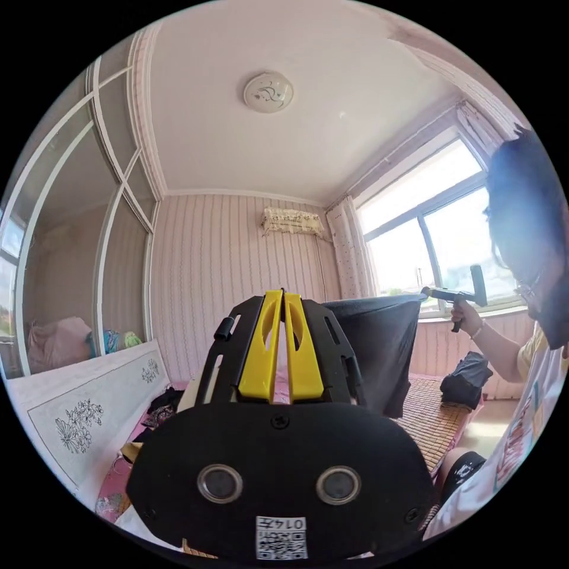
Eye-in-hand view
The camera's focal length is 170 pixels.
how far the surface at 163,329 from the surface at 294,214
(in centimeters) 251.4 cm.
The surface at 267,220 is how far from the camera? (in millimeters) 2370 mm.
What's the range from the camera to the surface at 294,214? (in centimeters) 255.4 cm.
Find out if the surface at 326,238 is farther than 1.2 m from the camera Yes.
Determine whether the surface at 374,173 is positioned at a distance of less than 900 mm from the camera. No.
